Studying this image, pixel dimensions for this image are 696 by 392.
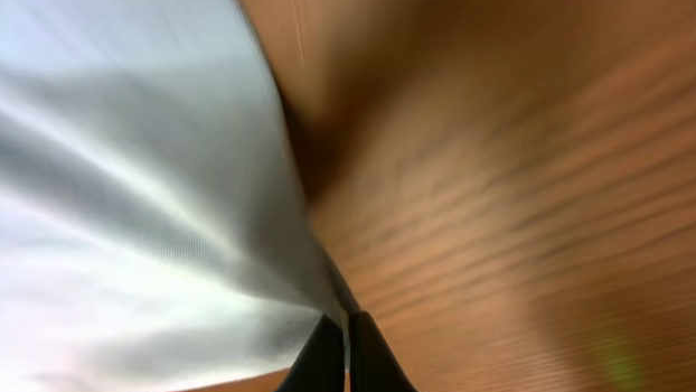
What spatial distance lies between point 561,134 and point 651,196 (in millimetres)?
38

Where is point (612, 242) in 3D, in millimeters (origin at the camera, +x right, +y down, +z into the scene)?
(92, 16, 125)

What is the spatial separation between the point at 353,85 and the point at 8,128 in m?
0.12

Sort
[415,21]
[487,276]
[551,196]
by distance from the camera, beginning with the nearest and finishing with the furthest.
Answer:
[415,21]
[551,196]
[487,276]

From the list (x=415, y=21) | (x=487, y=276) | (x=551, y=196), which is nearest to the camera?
(x=415, y=21)

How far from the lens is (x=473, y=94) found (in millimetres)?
104

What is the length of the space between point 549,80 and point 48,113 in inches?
6.23

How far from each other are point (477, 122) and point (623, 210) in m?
0.06

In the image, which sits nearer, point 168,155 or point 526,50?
point 526,50

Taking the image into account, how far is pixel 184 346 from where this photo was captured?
191 mm

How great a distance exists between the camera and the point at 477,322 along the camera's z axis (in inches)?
6.11

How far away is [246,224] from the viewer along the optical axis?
139 millimetres

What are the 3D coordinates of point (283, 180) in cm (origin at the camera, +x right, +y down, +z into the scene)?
(-2.2, -0.5, 12.6)

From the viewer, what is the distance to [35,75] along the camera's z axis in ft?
0.37

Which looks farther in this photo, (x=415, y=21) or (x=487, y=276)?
(x=487, y=276)

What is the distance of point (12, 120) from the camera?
0.12 meters

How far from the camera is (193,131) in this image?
4.71 inches

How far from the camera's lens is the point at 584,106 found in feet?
0.34

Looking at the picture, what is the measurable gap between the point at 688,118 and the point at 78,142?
192 millimetres

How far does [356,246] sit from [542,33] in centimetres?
9.1

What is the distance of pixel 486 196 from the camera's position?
12.2 centimetres

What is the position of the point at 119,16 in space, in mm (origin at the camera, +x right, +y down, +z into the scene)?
(-65, -51, 102)

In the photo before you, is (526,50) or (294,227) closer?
(526,50)
